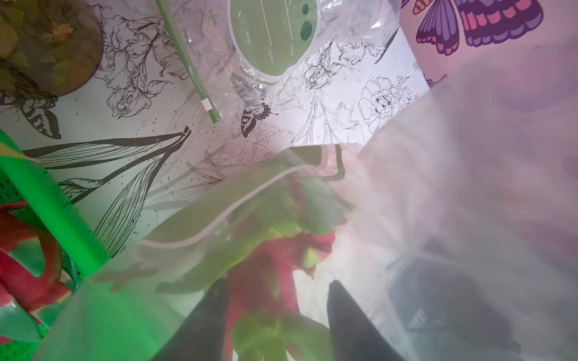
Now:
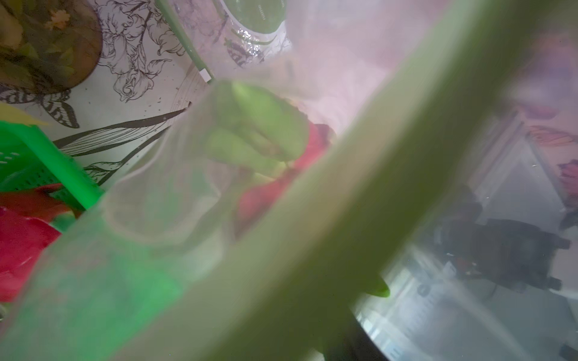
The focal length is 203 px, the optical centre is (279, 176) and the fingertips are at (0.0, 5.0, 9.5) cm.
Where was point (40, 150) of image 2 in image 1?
[13, 169]
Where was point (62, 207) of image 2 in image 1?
[27, 232]
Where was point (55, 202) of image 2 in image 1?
[18, 225]
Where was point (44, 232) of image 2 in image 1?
[0, 263]
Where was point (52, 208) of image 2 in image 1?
[14, 232]
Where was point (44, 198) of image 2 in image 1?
[6, 219]
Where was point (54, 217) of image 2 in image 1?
[16, 245]
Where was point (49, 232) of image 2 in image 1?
[7, 264]
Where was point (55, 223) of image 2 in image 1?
[16, 254]
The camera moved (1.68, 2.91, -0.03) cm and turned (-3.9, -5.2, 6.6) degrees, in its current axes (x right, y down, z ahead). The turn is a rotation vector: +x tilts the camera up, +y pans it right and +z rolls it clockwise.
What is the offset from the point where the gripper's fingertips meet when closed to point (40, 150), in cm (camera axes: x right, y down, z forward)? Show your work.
Same point in image 1: (13, 169)
Lens distortion: small
Without the rotation = (13, 169) rotated by (3.9, 5.2, -6.6) degrees = (58, 183)
Disparity in y = 183 - 150 = 33 px
Pixels from centre = 183 - 176 = 7 px
Depth = (focal length × move down - pixels from centre × move ahead) / disparity = (203 × 2.91 - 7 × (-0.03)) / 33 = (590.73 - (-0.21)) / 33 = 590.94 / 33 = 17.9 cm
Right of the camera ≈ -21.2 cm
Down from the camera ≈ -2.1 cm
Offset = (right, down, depth) - fingertips = (-21.2, -2.1, 17.9) - (0.0, 5.0, 9.5) = (-21.2, -7.1, 8.4) cm
Between the fingers? no
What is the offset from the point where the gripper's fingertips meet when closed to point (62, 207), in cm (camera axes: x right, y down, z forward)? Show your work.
Same point in image 1: (27, 232)
Lens distortion: small
Without the rotation = (27, 232) rotated by (3.9, 5.2, -6.6) degrees = (79, 237)
Disparity in y = 237 - 207 = 30 px
Pixels from centre = 237 - 176 = 61 px
Depth = (focal length × move down - pixels from centre × move ahead) / disparity = (203 × 2.91 - 61 × (-0.03)) / 30 = (590.73 - (-1.83)) / 30 = 592.56 / 30 = 19.8 cm
Right of the camera ≈ -21.3 cm
Down from the camera ≈ 2.9 cm
Offset = (right, down, depth) - fingertips = (-21.3, 2.9, 19.8) - (0.0, 5.0, 9.5) = (-21.3, -2.1, 10.3) cm
Between the fingers? no
